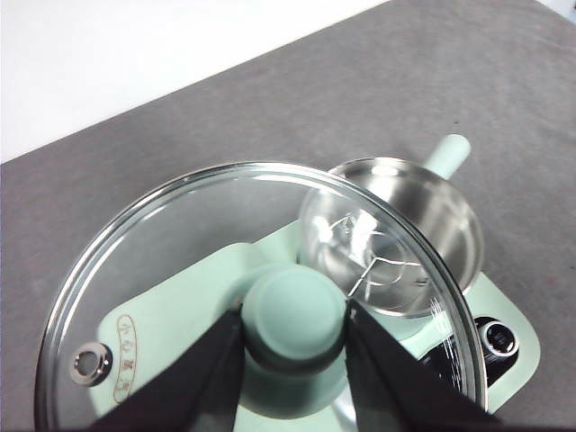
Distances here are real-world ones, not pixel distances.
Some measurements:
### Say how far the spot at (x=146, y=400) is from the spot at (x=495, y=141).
My estimate is 621mm.

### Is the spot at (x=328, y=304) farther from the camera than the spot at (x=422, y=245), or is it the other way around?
The spot at (x=422, y=245), it's more distant.

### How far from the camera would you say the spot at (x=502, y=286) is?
It's about 479mm away.

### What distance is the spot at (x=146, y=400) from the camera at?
About 74mm from the camera.

